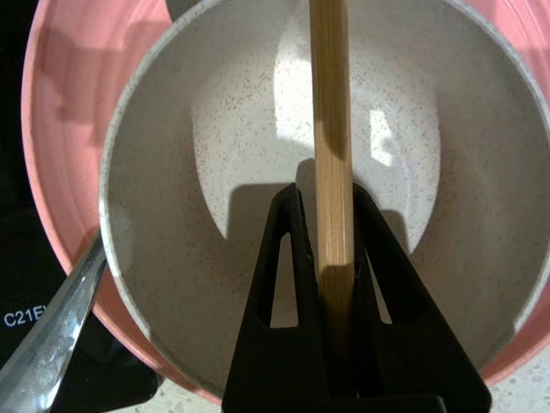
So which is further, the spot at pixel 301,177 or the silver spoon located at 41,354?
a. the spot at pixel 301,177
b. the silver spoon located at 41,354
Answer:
a
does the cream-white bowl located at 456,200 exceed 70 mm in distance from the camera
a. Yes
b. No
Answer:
a
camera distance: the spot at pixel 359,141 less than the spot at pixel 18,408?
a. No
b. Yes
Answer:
a
